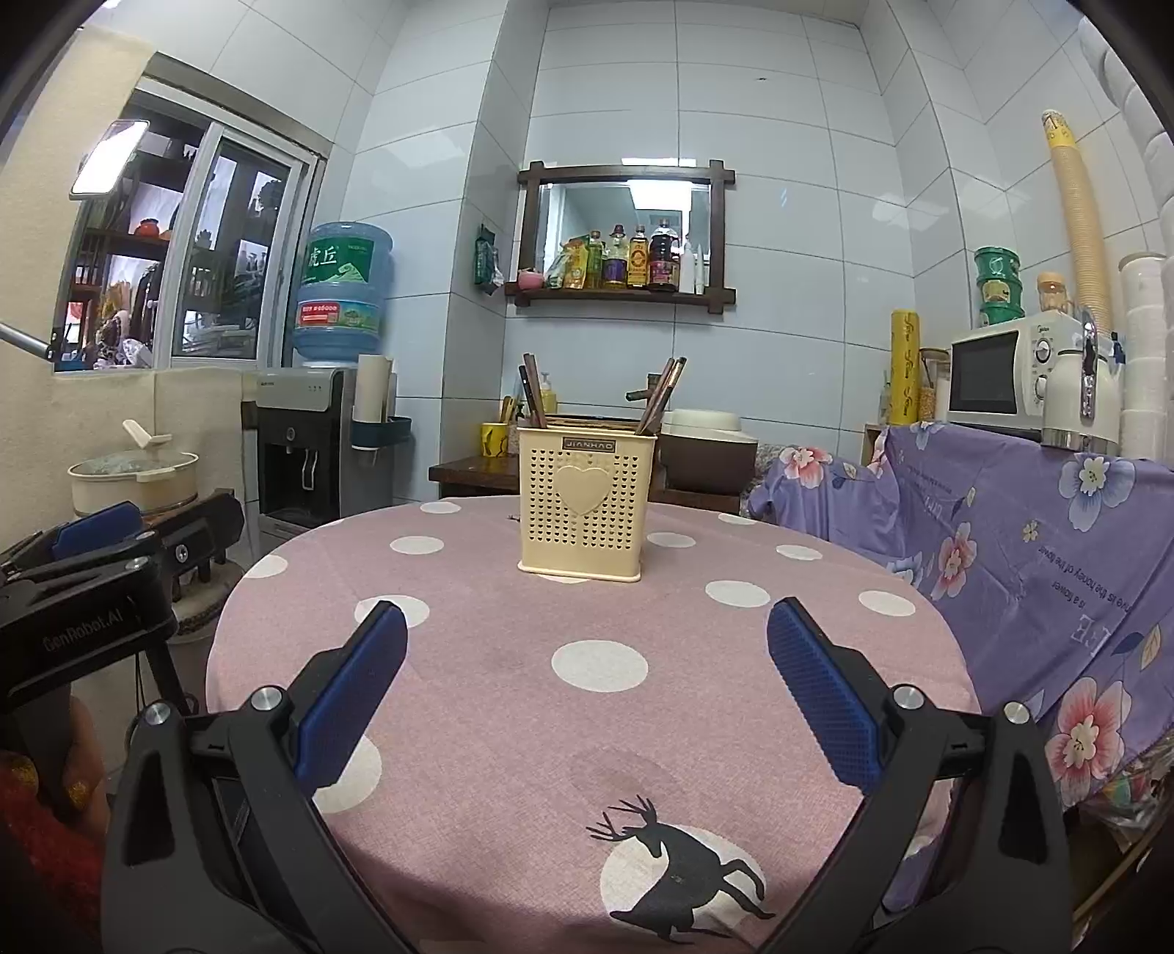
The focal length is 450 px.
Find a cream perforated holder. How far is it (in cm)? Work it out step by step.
Location: (585, 478)
Edges: (521, 495), (645, 508)
Span in pixels = sqrt((645 - 521)^2 + (508 - 495)^2) = 125 px
Actual span: about 13.0 cm
Distance from the camera = focal length * actual span / span in pixels = 450 * 13.0 / 125 = 46.8 cm
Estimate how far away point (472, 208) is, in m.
1.16
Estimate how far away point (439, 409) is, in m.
1.20
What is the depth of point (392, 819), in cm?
14.5
